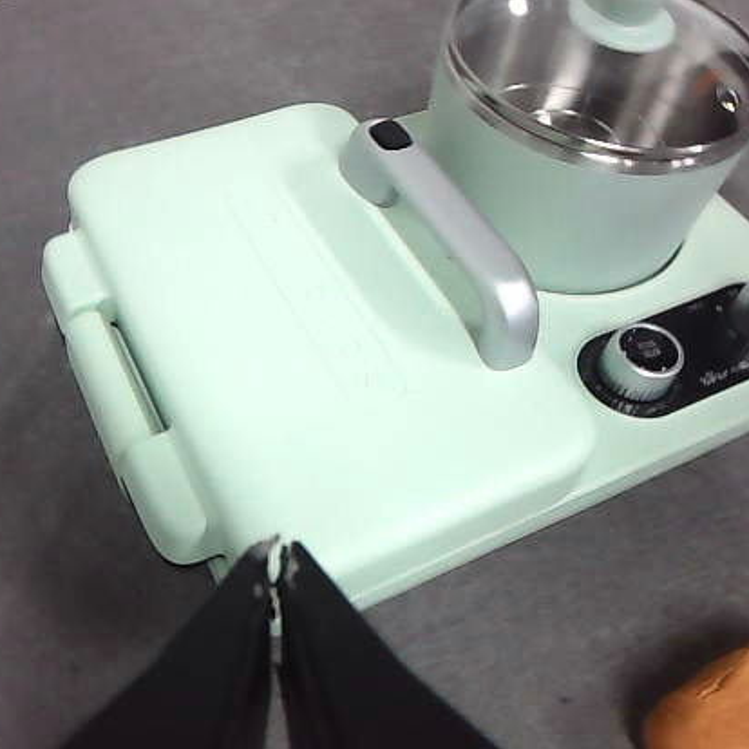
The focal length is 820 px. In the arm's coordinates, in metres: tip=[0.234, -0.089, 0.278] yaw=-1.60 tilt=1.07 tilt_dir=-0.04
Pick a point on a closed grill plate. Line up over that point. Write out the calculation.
Closed grill plate: pixel (317, 326)
Where the gripper would land: below the picture
Error right in the picture ≈ 0.018 m
Error up in the picture ≈ 0.196 m
Picture right, in the arm's axes = (cos(yaw), sin(yaw)) = (cos(-1.60), sin(-1.60)) = (-0.029, -1.000)
Picture up, in the arm's axes = (-sin(yaw), cos(yaw)) = (1.000, -0.029)
Move = error right × picture right + error up × picture up = 0.018 × (-0.029, -1.000) + 0.196 × (1.000, -0.029) = (0.195, -0.024) m
Goal = tip + move = (0.234, -0.089) + (0.195, -0.024) = (0.429, -0.113) m
Distance to move = √(0.195² + (-0.024)²) = 0.196 m
Lined up before the move (within 0.02 m)? 0.196 ≥ 0.02, so no
